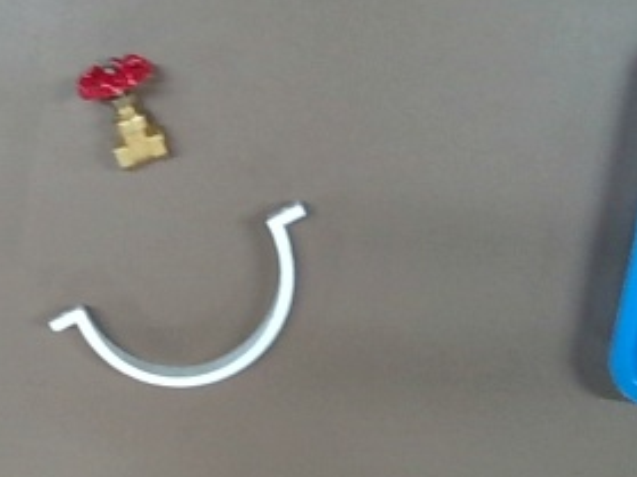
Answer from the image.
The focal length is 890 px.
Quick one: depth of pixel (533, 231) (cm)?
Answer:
66.8cm.
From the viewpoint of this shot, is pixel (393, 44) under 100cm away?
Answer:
Yes.
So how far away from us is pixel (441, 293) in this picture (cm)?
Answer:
66.8cm.
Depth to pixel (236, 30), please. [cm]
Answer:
61.9cm.
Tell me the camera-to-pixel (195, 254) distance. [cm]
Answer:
64.2cm.
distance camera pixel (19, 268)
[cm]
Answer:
62.8cm.
